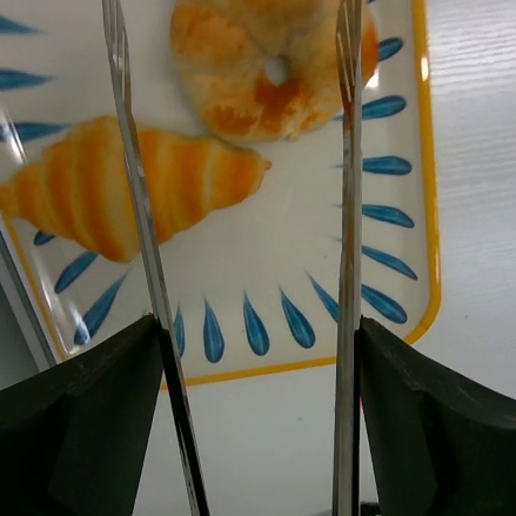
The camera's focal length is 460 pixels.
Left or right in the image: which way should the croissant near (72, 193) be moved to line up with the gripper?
right
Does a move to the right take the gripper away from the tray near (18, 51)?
yes
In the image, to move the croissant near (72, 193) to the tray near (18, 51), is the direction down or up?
up
